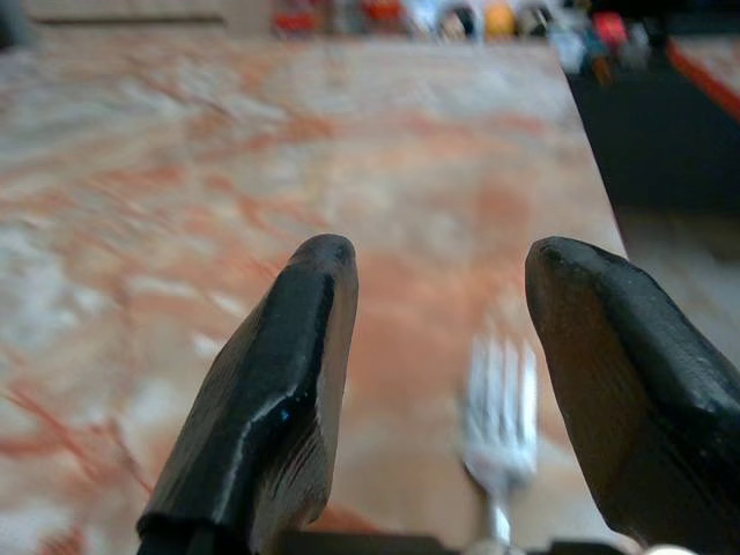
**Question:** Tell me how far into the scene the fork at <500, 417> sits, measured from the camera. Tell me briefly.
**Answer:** In this image, the depth of the fork at <500, 417> is roughly 171 mm.

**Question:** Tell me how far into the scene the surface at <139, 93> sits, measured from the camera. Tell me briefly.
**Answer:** In this image, the depth of the surface at <139, 93> is roughly 586 mm.

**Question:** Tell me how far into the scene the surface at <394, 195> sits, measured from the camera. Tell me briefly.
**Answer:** In this image, the depth of the surface at <394, 195> is roughly 326 mm.

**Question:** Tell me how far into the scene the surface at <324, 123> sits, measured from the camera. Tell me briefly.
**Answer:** In this image, the depth of the surface at <324, 123> is roughly 463 mm.

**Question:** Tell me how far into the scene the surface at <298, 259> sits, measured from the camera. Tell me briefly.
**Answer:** In this image, the depth of the surface at <298, 259> is roughly 81 mm.

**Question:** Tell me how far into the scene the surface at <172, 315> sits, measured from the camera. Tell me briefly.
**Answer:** In this image, the depth of the surface at <172, 315> is roughly 225 mm.

